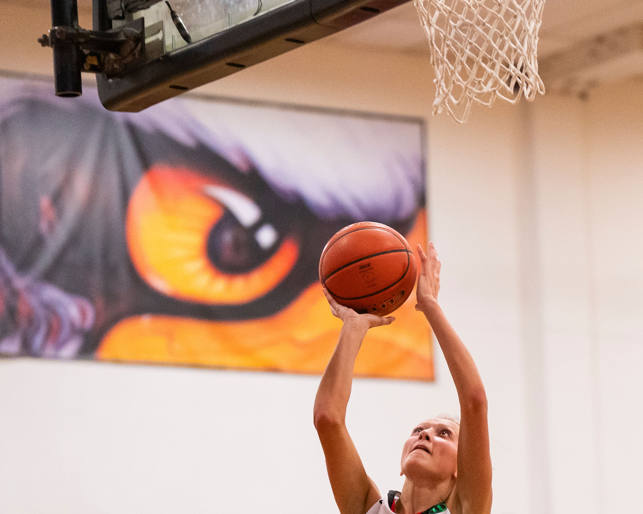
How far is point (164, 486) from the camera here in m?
9.88

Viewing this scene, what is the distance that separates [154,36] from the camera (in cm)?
532

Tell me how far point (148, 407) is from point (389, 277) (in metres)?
5.24

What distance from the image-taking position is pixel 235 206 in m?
10.8

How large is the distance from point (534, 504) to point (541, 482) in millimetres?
171

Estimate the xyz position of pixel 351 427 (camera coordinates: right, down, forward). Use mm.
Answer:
(180, 1024, 10883)

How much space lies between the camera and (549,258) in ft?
40.6

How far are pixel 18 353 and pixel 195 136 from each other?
1880 millimetres

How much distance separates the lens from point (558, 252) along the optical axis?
12461mm

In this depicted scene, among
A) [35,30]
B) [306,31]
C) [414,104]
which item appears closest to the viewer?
[306,31]

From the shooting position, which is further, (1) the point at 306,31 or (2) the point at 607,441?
(2) the point at 607,441

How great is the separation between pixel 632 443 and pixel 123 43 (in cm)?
764

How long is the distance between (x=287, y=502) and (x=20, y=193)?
233 cm

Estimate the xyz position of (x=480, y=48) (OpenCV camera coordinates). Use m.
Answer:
(0.59, -0.77, 6.73)

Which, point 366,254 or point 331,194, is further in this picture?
point 331,194

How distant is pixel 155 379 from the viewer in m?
10.1

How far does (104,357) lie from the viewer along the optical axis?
991 centimetres

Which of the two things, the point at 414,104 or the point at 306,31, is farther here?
the point at 414,104

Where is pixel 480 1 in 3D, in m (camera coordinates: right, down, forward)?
(0.62, -0.99, 7.02)

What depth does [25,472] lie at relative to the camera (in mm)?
9336

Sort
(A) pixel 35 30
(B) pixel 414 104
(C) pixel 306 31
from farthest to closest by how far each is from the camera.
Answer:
(B) pixel 414 104, (A) pixel 35 30, (C) pixel 306 31

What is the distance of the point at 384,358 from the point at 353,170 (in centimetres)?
123

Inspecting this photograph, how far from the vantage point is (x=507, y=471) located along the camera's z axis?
38.3 feet
